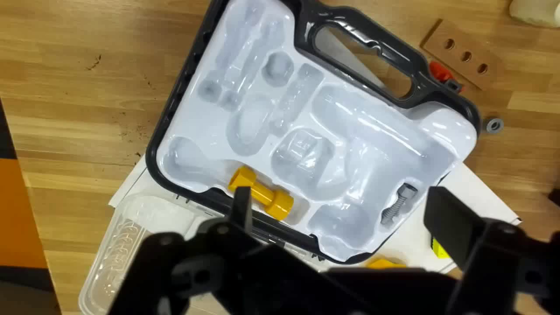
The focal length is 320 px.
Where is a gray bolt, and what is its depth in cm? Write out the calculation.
Location: (407, 190)
Opposite edges: (381, 223), (411, 185)
Apparent span = sqrt((411 - 381)**2 + (223 - 185)**2) = 48 px
True span ~ 5.5 cm
Distance = focal length * true span / apparent span = 320 * 5.5 / 48 = 36.7 cm
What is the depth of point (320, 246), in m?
0.38
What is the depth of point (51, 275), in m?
0.59
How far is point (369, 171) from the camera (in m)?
0.36
